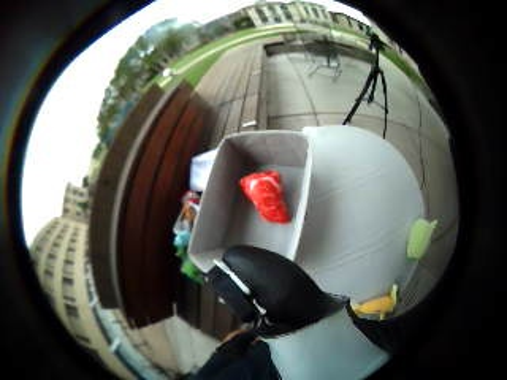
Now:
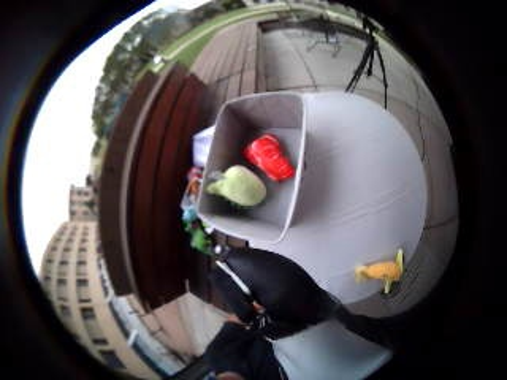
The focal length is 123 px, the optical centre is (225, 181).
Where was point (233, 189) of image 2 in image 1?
moved
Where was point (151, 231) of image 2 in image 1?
[140, 251]
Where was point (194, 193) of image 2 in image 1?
[187, 219]
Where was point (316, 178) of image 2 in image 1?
[314, 218]
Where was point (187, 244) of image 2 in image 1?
[177, 268]
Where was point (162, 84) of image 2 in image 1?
[165, 102]
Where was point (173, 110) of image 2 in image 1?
[174, 129]
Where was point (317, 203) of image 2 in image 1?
[314, 244]
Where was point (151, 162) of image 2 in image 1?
[147, 181]
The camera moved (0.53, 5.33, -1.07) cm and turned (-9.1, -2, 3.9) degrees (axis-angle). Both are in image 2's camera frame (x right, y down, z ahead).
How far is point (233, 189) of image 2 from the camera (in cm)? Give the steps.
In image 1: it moved, so can't triangulate
Depth: about 32.3 cm
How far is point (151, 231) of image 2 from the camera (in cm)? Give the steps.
In image 1: (140, 251)
Lens distortion: too large to triangulate
Depth: about 85.6 cm
